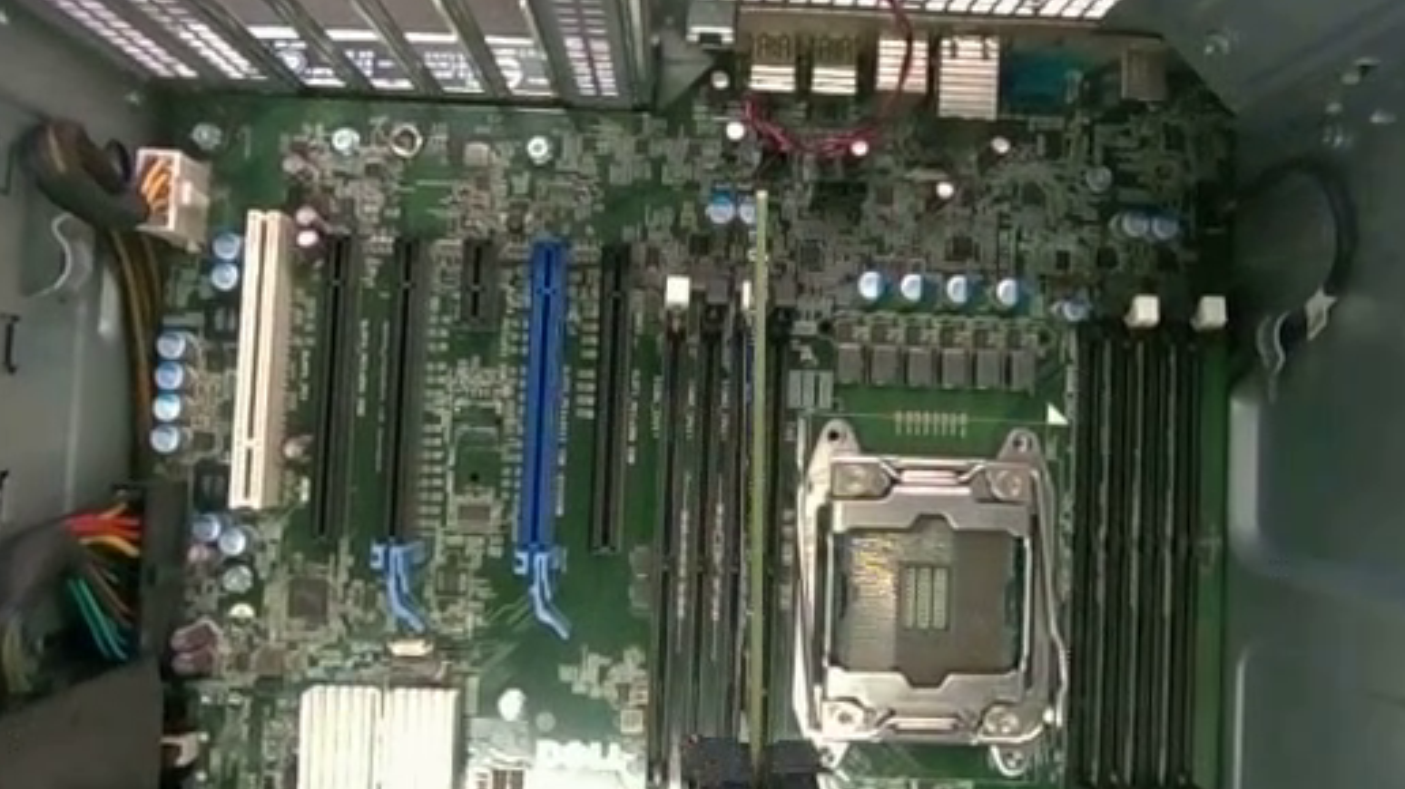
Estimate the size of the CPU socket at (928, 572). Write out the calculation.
Physical span ≈ 8.2 cm
Opposite edges: (928, 458), (928, 741)
Span in pixels = 741 − 458 = 283 px
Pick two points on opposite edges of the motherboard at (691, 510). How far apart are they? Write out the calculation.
Physical span ≈ 30.2 cm
Opposite edges: (195, 541), (1220, 479)
Span in pixels = √((1220 − 195)² + (541 − 479)²) = 1027 px
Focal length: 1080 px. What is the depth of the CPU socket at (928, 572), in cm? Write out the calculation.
Distance from the camera = focal length × physical span / span in pixels = 1080 × 8.2 / 283 = 31.3 cm
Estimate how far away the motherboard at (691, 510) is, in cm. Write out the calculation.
Distance from the camera = focal length × physical span / span in pixels = 1080 × 30.2 / 1027 = 31.8 cm
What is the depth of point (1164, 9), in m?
0.268
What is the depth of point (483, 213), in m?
0.320
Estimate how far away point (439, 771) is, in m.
0.305
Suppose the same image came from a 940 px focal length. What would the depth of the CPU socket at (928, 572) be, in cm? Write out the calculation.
Distance from the camera = focal length × physical span / span in pixels = 940 × 8.2 / 283 = 27.2 cm
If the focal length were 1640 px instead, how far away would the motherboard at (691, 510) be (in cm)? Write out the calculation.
Distance from the camera = focal length × physical span / span in pixels = 1640 × 30.2 / 1027 = 48.2 cm
